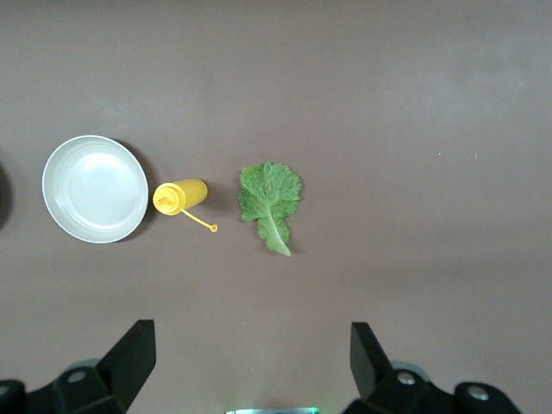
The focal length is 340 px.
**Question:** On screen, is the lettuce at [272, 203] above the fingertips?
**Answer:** yes

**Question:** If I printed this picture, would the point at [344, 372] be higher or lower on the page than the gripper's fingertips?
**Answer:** lower

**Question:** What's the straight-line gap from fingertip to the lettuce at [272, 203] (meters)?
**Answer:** 0.438 meters

